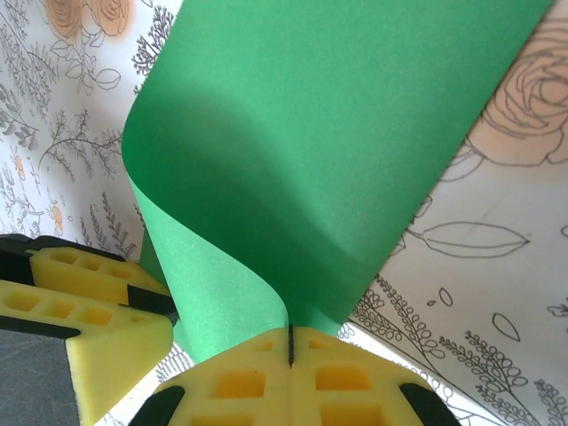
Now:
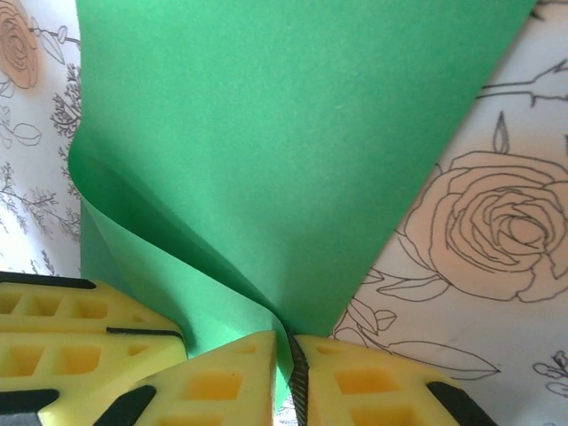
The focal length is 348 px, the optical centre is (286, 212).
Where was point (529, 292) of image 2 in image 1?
[557, 152]
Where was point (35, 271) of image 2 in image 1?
[92, 216]
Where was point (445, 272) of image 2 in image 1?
[479, 145]
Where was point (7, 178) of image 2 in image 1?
[82, 125]
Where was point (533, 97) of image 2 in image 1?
out of view
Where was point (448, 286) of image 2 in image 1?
[482, 159]
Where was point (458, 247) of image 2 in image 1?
[492, 118]
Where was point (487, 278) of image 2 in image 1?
[519, 145]
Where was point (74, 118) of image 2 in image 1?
[153, 55]
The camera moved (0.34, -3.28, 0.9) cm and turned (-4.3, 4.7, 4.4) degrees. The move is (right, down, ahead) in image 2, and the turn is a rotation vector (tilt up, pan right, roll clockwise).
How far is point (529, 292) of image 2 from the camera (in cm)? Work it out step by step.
In image 1: (557, 152)
Lens distortion: small
With the camera's turn undone = (557, 152) rotated by (4.3, -4.7, -4.4) degrees = (512, 110)
Shift in y = 110 - 292 = -182 px
Pixels from centre = 110 - 212 = -102 px
Depth = (focal length × move down - pixels from centre × move ahead) / shift = (348 × (-3.28) - (-102) × 0.9) / (-182) = (-1141.44 - (-91.8)) / (-182) = -1049.64 / (-182) = 5.8 cm
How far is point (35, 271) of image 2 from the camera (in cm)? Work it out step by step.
In image 1: (92, 216)
Lens distortion: small
With the camera's turn undone = (92, 216) rotated by (4.3, -4.7, -4.4) degrees = (53, 206)
Shift in y = 206 - 271 = -65 px
Pixels from centre = 206 - 212 = -6 px
Depth = (focal length × move down - pixels from centre × move ahead) / shift = (348 × (-3.28) - (-6) × 0.9) / (-65) = (-1141.44 - (-5.4)) / (-65) = -1136.04 / (-65) = 17.5 cm
